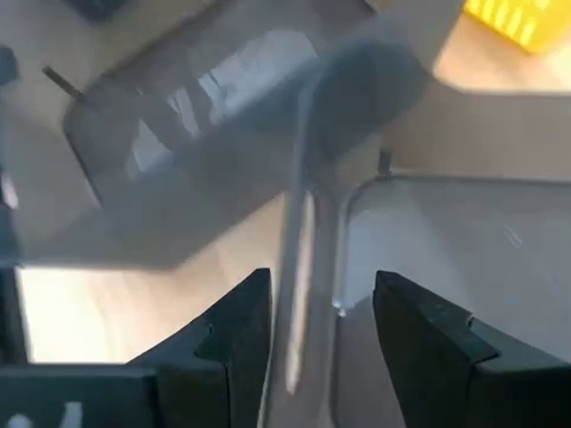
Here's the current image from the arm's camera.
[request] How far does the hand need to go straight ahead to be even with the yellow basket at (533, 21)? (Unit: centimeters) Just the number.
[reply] 8.9
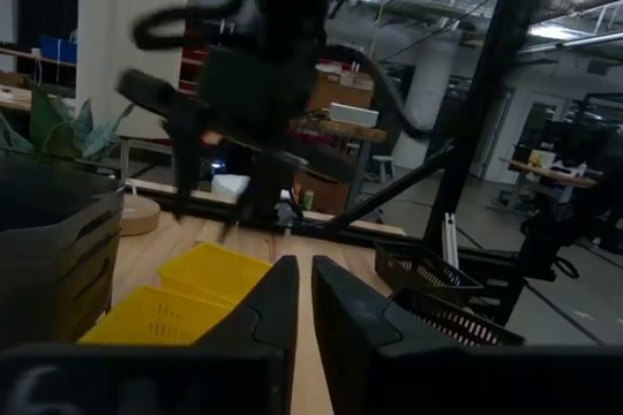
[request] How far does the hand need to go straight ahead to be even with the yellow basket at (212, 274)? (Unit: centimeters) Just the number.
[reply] 32.9
